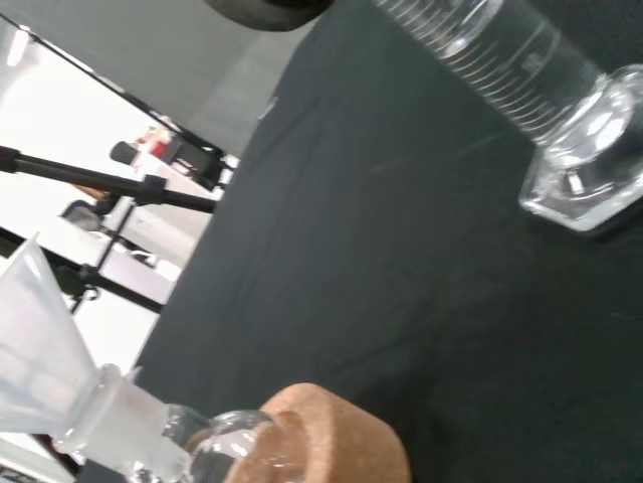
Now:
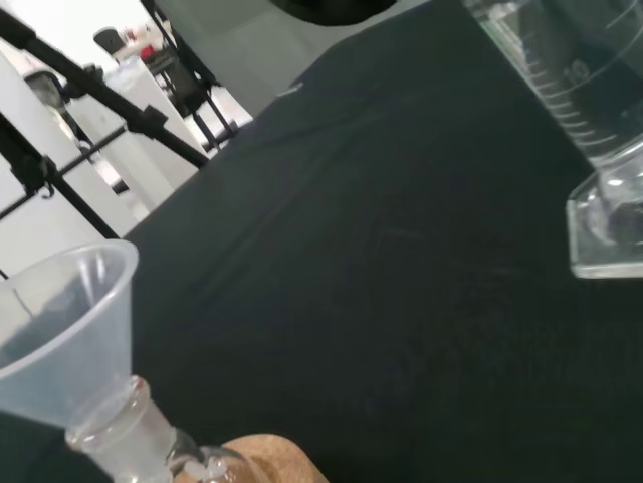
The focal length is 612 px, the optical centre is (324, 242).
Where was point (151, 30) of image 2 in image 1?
[155, 128]
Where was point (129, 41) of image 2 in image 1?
[140, 146]
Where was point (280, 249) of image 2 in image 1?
[287, 238]
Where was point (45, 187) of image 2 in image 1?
[89, 289]
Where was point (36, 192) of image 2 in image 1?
[82, 296]
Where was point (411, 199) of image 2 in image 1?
[385, 133]
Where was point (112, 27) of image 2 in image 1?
[120, 141]
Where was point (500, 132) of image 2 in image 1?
hidden
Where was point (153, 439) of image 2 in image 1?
[140, 417]
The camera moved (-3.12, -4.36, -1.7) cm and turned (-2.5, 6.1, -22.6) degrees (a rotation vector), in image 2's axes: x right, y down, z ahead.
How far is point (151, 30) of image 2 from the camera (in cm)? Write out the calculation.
In image 1: (155, 128)
Lens distortion: small
With the camera's turn undone = (155, 128) rotated by (2.5, -6.1, 22.6) degrees = (147, 25)
Disparity in y = 25 - 30 = -5 px, too small to triangulate
Estimated depth ~ 533.1 cm
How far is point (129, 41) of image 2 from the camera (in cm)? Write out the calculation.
In image 1: (140, 146)
Lens distortion: small
With the camera's turn undone = (140, 146) rotated by (2.5, -6.1, 22.6) degrees = (125, 36)
Disparity in y = 36 - 41 = -5 px, too small to triangulate
Estimated depth ~ 529.7 cm
